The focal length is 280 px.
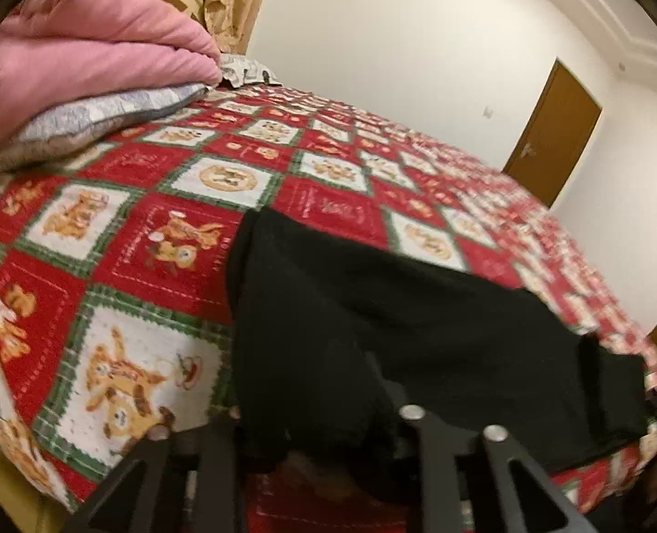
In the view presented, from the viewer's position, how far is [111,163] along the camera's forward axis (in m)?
0.20

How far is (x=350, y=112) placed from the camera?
930 mm

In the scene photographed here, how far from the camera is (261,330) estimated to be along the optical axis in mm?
92

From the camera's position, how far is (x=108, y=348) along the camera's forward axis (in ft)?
0.31

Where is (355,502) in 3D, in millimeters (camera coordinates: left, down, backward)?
(-11, 95, -83)

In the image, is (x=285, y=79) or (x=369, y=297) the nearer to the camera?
(x=369, y=297)

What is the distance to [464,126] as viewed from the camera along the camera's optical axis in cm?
208.6

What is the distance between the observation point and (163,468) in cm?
5.2

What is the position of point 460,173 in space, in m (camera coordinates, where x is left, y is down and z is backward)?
(-0.397, -0.290, -0.753)

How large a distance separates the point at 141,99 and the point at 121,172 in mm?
194

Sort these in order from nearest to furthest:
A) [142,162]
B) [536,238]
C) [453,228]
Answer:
[142,162] < [453,228] < [536,238]

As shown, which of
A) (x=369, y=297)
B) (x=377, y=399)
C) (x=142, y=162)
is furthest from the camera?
(x=142, y=162)

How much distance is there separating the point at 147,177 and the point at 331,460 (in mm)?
240

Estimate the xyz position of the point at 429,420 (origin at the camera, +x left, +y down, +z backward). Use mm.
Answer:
(-33, 50, -78)

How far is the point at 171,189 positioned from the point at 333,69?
2.23 m

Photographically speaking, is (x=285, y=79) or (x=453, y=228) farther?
(x=285, y=79)

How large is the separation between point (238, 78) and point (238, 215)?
784mm

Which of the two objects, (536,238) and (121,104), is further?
(536,238)

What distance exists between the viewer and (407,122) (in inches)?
83.02

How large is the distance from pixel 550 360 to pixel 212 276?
252 mm

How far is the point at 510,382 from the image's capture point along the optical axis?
141mm

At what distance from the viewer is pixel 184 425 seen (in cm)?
8.8

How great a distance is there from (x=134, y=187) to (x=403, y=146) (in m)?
0.64
